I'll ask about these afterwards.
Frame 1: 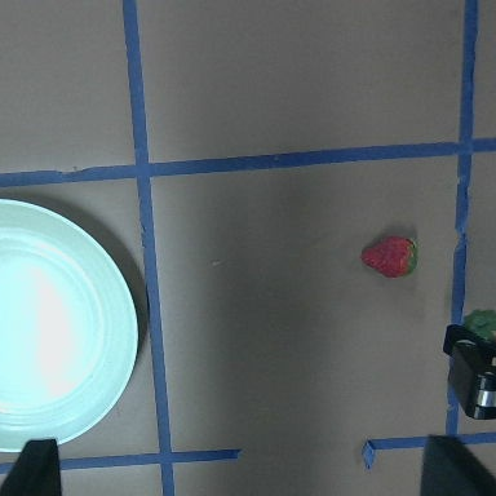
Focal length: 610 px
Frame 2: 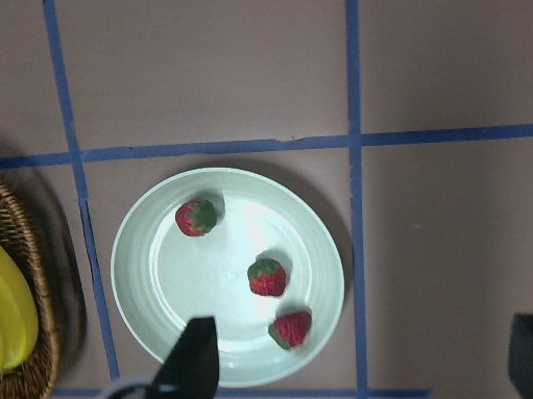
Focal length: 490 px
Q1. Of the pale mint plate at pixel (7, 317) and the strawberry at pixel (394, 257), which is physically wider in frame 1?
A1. The pale mint plate.

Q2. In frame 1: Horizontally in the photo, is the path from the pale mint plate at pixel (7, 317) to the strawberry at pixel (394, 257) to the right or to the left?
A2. Right.

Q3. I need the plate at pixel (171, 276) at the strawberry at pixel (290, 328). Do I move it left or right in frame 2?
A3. Right.

